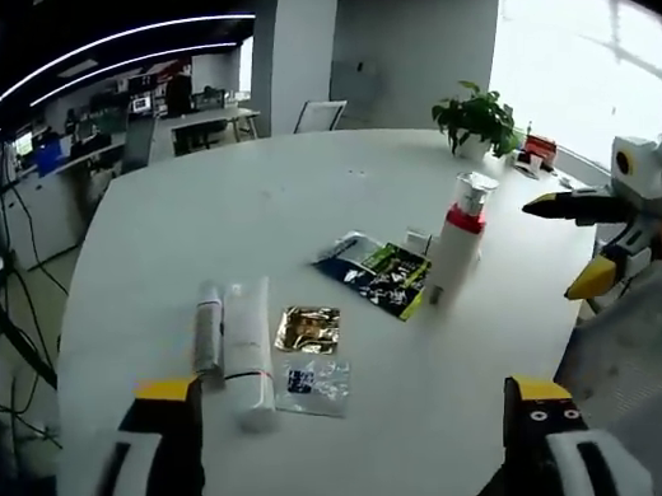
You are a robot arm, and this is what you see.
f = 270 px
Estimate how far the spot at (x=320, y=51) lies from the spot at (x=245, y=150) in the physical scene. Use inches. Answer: The distance separating the spot at (x=245, y=150) and the spot at (x=320, y=51) is roughly 94.3 inches.
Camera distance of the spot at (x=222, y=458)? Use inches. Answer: The depth at the spot at (x=222, y=458) is 6.1 inches.
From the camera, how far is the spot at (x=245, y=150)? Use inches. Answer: In camera coordinates, the spot at (x=245, y=150) has a depth of 35.5 inches.
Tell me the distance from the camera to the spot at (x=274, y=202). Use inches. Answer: Looking through the camera, the spot at (x=274, y=202) is about 20.8 inches away.
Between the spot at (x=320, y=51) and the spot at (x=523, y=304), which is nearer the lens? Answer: Measured from the camera, the closer of the spot at (x=523, y=304) and the spot at (x=320, y=51) is the spot at (x=523, y=304).
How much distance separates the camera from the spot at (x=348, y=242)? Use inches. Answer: Seen from the camera, the spot at (x=348, y=242) lies at a depth of 16.2 inches.
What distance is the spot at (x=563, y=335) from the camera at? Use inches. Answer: By my estimate, the spot at (x=563, y=335) is 9.8 inches from the camera.
